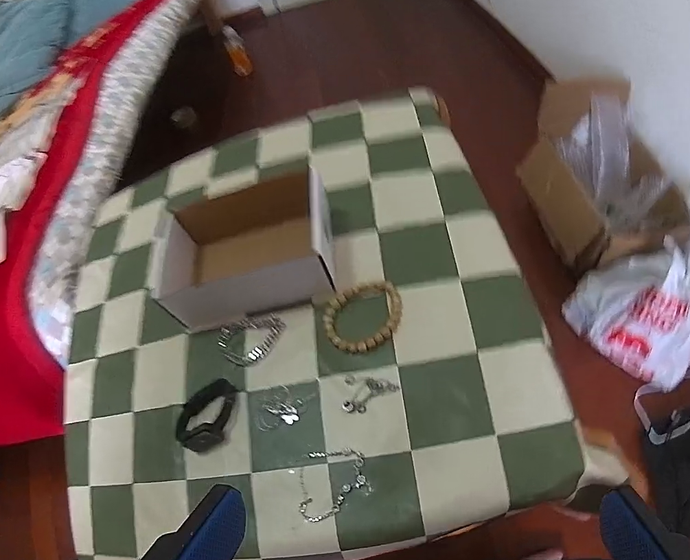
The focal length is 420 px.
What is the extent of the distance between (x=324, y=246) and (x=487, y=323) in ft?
0.553

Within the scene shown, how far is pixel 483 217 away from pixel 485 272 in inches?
2.81

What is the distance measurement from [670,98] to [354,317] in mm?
812

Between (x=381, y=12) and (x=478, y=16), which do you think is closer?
(x=478, y=16)

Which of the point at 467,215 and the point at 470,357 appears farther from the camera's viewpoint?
the point at 467,215

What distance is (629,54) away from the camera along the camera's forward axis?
71.8 centimetres

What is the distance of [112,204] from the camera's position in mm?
615

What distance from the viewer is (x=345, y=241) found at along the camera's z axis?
0.458m

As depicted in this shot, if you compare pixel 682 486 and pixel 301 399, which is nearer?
pixel 301 399

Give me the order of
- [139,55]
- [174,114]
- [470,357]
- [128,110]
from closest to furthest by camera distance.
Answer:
[470,357]
[128,110]
[139,55]
[174,114]

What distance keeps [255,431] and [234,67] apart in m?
1.759

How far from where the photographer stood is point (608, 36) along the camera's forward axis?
77.5cm

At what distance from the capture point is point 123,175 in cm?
142.6

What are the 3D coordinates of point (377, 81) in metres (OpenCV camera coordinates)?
(0.085, -0.701, 1.368)

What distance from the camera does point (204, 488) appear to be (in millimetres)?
350

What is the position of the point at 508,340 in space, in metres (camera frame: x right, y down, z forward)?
(0.148, 0.052, 0.363)

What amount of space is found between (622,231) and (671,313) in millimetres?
231

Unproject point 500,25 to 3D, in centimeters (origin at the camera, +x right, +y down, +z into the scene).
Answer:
(54.1, -105.0, 138.4)

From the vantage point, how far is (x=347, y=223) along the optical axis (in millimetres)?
471

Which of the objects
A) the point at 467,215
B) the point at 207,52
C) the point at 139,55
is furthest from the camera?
the point at 207,52

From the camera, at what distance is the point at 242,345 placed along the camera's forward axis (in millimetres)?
419

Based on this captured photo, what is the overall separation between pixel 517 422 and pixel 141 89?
110.4 centimetres

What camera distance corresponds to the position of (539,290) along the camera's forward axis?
845 millimetres
